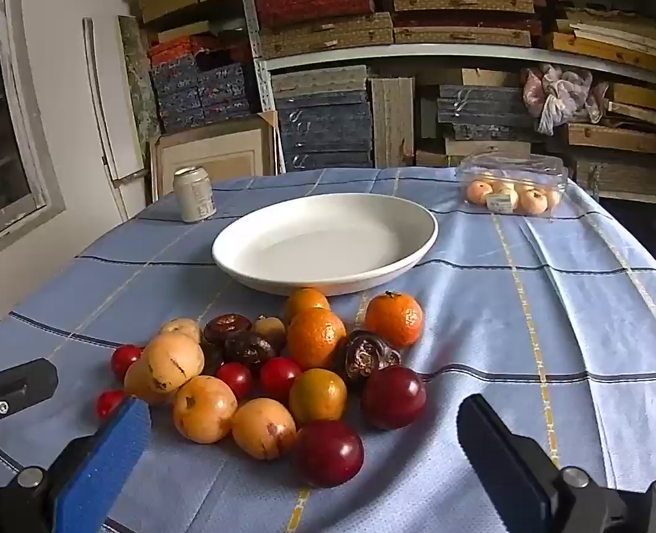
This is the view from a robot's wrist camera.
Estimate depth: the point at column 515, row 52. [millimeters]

The depth is 1101 millimeters.

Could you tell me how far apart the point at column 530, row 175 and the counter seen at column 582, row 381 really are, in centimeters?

Roughly 34.3 centimeters.

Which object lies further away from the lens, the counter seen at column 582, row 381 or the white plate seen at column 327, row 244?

The white plate, it's more distant.

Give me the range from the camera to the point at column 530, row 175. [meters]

That's 0.472 meters.

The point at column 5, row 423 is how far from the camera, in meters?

It's about 0.224 meters away.

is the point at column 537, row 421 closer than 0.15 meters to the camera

nope

